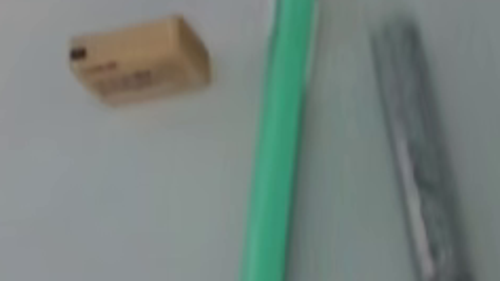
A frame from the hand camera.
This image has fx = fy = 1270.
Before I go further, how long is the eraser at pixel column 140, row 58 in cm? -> roughly 3.6 centimeters
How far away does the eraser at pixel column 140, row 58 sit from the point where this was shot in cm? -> roughly 34.2 centimeters
